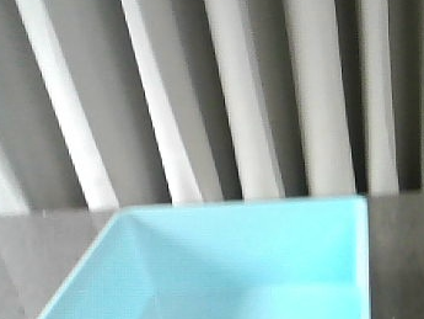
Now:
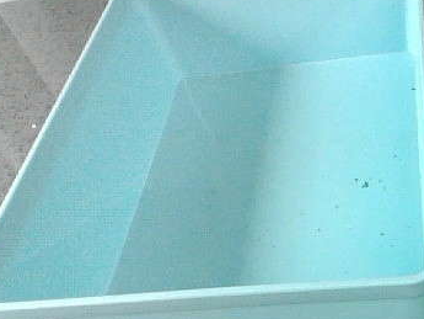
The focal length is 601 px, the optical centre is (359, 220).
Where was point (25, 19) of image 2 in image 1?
[12, 230]
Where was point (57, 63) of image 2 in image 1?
[36, 272]
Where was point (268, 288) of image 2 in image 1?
out of view
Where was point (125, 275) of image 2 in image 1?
out of view
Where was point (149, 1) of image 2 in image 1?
[138, 229]
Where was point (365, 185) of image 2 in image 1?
out of view
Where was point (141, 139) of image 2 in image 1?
out of view
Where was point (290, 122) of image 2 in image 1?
out of view
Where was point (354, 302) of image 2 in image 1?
out of view
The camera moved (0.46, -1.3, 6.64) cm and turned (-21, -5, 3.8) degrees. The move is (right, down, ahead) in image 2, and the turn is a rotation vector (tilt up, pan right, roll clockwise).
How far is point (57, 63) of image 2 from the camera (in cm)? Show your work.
Match in image 1: (36, 272)
Lens distortion: small
Corrected for the turn = (36, 272) rotated by (21, 5, -3.8) degrees = (90, 70)
Parallax in x = 90 - 57 = 33 px
Pixels from centre = 90 - 359 = -269 px
Depth = (focal length * move right - pixels from centre * move ahead) / parallax = (601 * 0.46 - (-269) * 6.64) / 33 = (276.46 - (-1786.16)) / 33 = 2062.62 / 33 = 62.5 cm
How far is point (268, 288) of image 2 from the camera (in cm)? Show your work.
Match in image 1: out of view, so can't triangulate
Estimated depth ~ 26.9 cm
